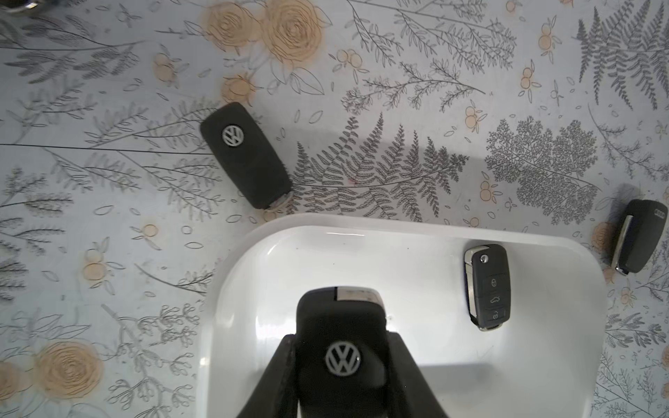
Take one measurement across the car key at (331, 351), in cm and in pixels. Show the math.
Real size ~ 3.1 cm
Opposite edges: (295, 353), (387, 350)
Apparent size = sqrt((387 - 295)**2 + (353 - 350)**2) = 92 px
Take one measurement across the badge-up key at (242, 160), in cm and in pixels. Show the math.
Real size ~ 3.4 cm
Opposite edges: (225, 172), (270, 142)
Apparent size = sqrt((270 - 225)**2 + (172 - 142)**2) = 54 px
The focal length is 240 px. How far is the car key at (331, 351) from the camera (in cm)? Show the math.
Depth = focal length * real size / apparent size = 240 * 3.1 / 92 = 8.1 cm
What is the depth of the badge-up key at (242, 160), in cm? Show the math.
Depth = focal length * real size / apparent size = 240 * 3.4 / 54 = 15.1 cm
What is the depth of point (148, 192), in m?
0.158
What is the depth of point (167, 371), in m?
0.170
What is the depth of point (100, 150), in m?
0.151
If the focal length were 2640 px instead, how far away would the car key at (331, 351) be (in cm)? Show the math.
Depth = focal length * real size / apparent size = 2640 * 3.1 / 92 = 89.0 cm
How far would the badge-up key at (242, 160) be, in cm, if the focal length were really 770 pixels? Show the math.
Depth = focal length * real size / apparent size = 770 * 3.4 / 54 = 48.5 cm
